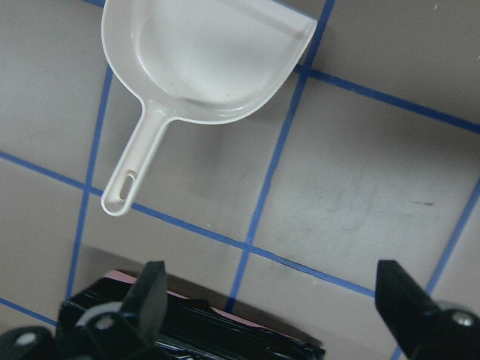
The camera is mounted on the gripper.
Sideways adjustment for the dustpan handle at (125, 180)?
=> 15.4 cm left
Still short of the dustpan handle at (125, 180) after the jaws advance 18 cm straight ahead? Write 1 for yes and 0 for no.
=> 1
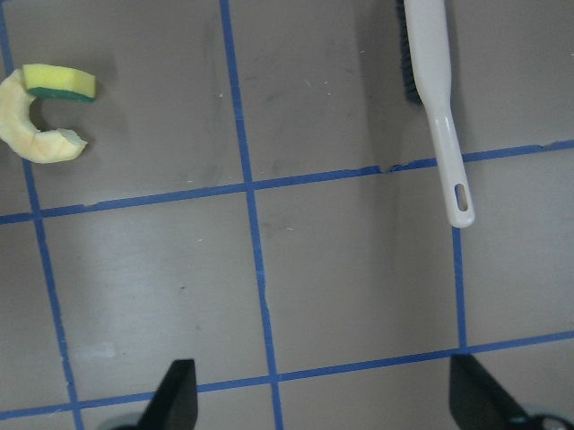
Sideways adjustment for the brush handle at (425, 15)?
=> 12.1 cm right
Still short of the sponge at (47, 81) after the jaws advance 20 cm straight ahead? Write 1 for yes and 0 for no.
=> 1
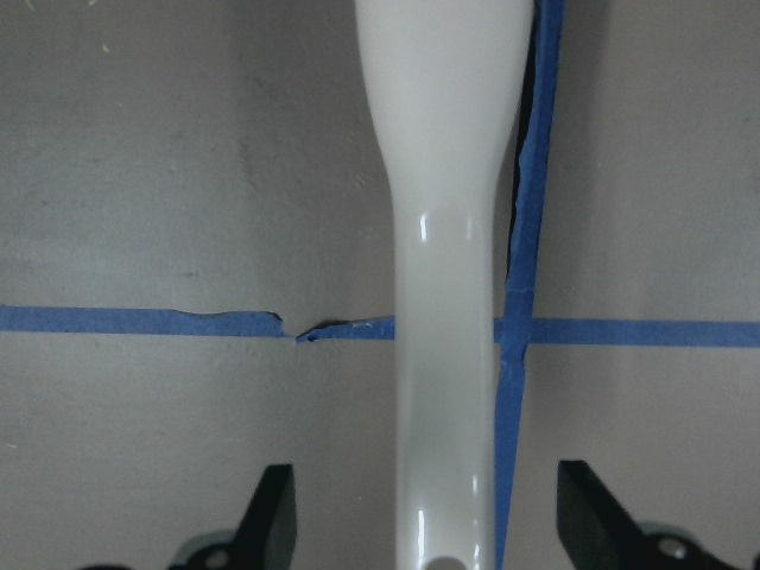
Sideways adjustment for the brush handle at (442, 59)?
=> 0.1 cm right
